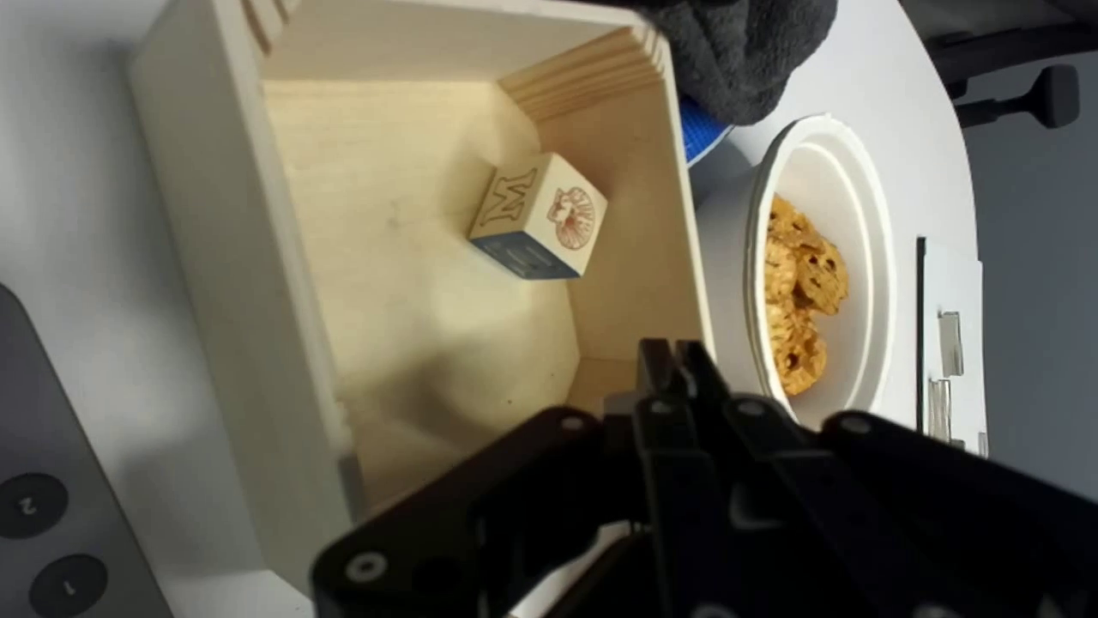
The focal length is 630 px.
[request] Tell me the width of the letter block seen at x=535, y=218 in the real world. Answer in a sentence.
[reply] The breadth of the letter block seen at x=535, y=218 is about 4.1cm.
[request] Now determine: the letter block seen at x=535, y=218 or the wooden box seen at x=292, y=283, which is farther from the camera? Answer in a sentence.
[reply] As for the letter block seen at x=535, y=218 and the wooden box seen at x=292, y=283, the farther away is the letter block.
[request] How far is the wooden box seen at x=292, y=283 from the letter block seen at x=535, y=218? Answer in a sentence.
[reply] In the real scene, the wooden box seen at x=292, y=283 and the letter block seen at x=535, y=218 are separated by 9.3cm, point to point.
